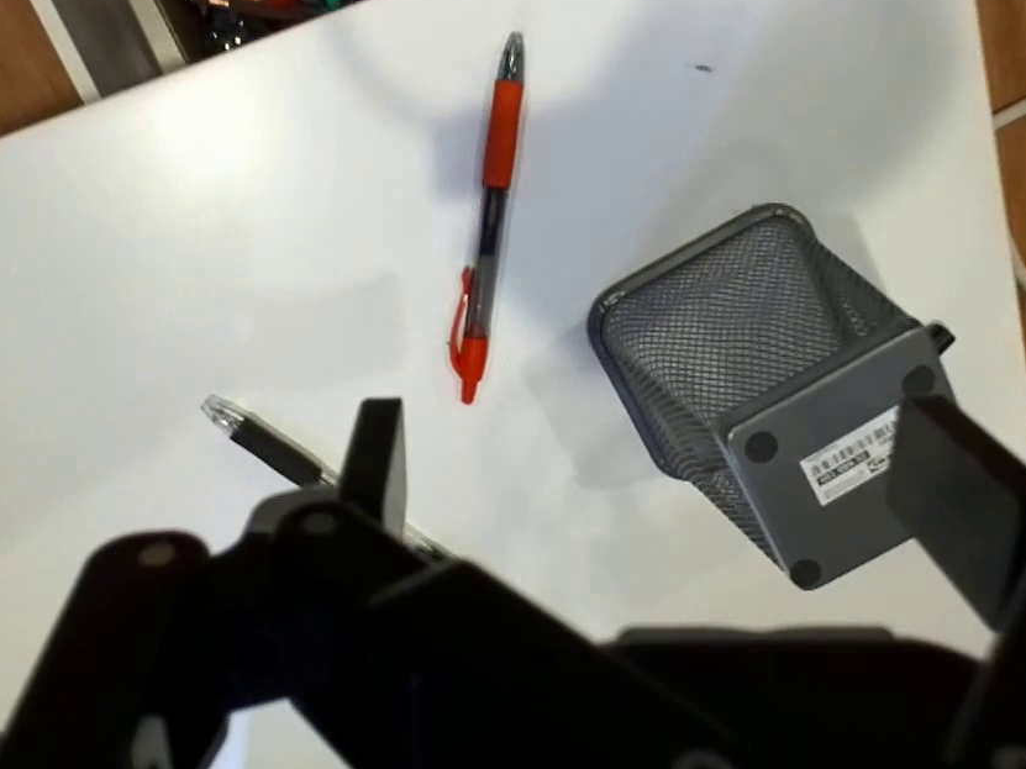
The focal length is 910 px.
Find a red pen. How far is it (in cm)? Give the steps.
Position in the image: (490, 216)
Edge pixels: (461, 399), (515, 33)
Size in pixels = √((515 − 461)² + (399 − 33)²) = 370 px
Real size ≈ 14.2 cm
Distance = focal length × real size / size in pixels = 910 × 14.2 / 370 = 34.9 cm
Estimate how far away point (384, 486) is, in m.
0.128
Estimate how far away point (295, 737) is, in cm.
41.4
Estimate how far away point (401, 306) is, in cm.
35.4
